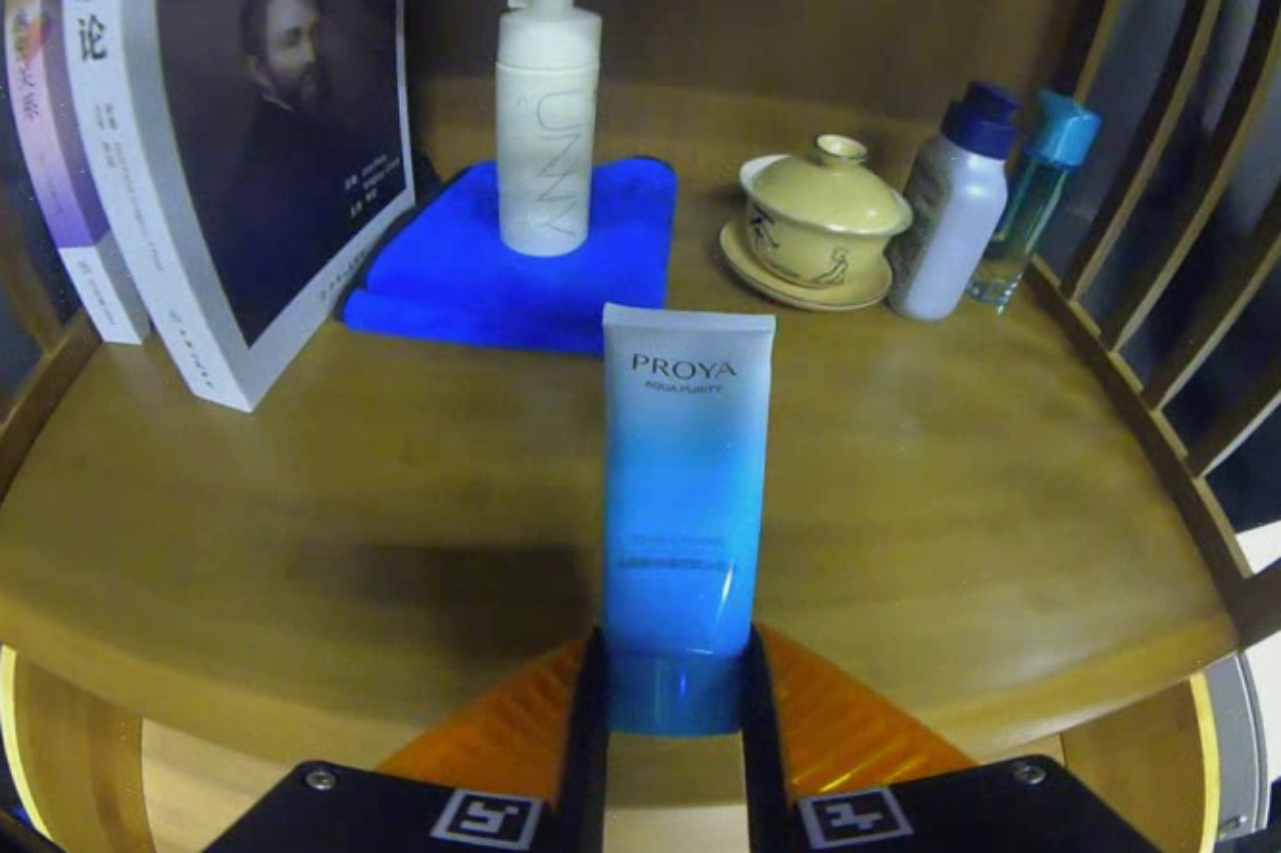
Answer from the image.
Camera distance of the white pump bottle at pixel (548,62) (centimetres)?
21.3 cm.
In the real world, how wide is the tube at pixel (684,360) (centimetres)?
3.1 cm.
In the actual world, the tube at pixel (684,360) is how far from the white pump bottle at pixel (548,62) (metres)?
0.172 m.
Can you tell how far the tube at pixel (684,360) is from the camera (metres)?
0.120 m.
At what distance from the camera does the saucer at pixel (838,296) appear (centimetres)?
28.9 cm.
